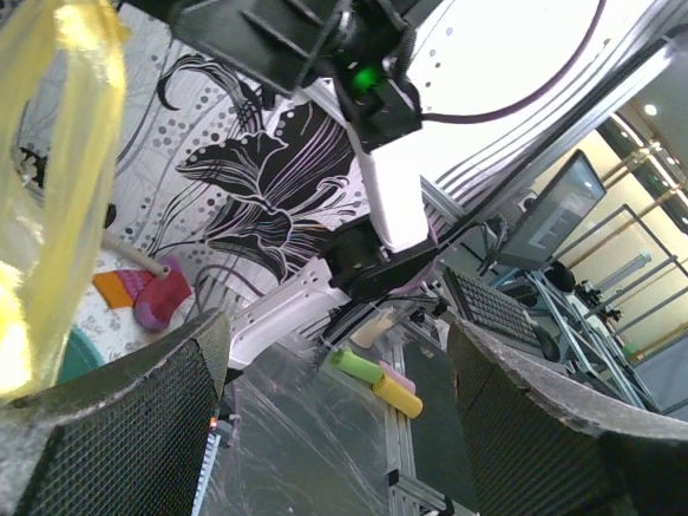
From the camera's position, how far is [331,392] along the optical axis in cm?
100.6

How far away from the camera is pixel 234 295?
0.995m

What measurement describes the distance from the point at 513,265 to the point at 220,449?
59.1 centimetres

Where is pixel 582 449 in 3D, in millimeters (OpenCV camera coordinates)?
(35, 28, 66)

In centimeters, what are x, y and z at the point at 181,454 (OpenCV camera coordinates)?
(-3.9, 4.7, 10.7)

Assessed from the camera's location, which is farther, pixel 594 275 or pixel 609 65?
pixel 594 275

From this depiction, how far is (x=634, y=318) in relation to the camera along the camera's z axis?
16.057 ft

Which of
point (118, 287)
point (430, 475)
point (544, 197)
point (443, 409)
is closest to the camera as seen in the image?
point (544, 197)

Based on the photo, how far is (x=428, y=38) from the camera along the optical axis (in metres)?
0.736

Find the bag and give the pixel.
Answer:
(59, 161)

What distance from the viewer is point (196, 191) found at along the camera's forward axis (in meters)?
0.895

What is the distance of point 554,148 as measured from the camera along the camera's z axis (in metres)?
0.794

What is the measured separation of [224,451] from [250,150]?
52.0 cm

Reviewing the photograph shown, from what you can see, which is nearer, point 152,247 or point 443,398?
point 152,247

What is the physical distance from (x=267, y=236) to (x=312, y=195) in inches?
5.20

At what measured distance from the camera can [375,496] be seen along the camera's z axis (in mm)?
884

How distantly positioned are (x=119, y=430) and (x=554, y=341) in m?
1.189

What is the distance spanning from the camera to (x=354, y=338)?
1.179 meters
